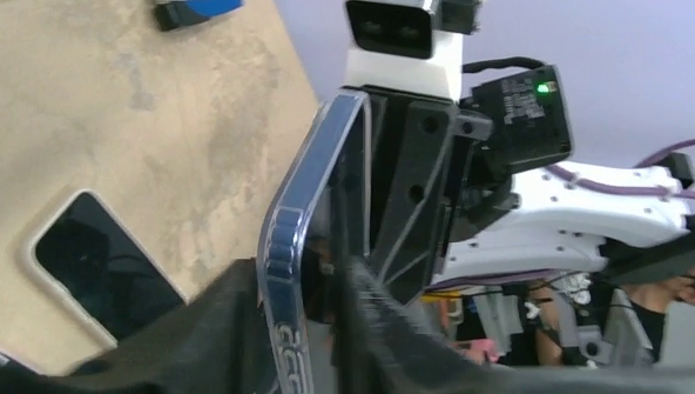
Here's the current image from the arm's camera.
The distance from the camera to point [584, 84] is 72 cm.
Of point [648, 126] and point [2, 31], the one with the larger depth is point [648, 126].
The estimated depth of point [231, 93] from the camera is 58 cm.
